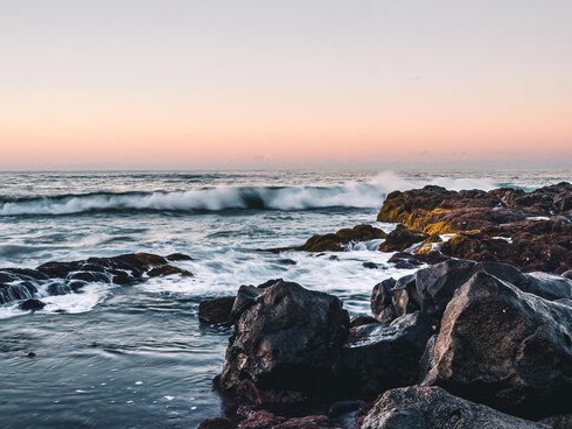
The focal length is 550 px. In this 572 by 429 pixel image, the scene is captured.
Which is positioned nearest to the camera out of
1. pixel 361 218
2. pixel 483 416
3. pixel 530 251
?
pixel 483 416

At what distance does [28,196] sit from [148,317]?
37357mm

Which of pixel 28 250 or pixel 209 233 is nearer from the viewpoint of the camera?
pixel 28 250

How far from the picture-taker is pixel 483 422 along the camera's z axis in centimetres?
390

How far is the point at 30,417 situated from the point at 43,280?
6994 mm

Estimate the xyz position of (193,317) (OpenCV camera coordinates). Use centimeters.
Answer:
(-168, 187, 1003)

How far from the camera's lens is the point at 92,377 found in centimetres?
691

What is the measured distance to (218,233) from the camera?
26420 millimetres

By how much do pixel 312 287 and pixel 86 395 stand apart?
744 centimetres

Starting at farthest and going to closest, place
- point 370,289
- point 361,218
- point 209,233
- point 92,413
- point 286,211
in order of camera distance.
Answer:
point 286,211 > point 361,218 > point 209,233 > point 370,289 > point 92,413

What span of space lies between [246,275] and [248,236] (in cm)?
1081

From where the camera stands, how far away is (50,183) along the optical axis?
6194cm

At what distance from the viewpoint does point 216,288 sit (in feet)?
41.9

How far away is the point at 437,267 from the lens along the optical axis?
767cm

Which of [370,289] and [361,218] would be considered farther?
[361,218]

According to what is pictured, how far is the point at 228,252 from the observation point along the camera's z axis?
17.9 metres

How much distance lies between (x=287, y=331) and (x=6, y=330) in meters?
5.28

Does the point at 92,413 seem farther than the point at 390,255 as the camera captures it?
No

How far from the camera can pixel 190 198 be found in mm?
44572

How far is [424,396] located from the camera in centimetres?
412

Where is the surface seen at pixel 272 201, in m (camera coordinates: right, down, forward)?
(-1.13, -1.14, 46.76)

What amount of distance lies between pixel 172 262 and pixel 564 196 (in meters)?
19.6

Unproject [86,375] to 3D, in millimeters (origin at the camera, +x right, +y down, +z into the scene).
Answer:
(-2482, 2016, 6949)
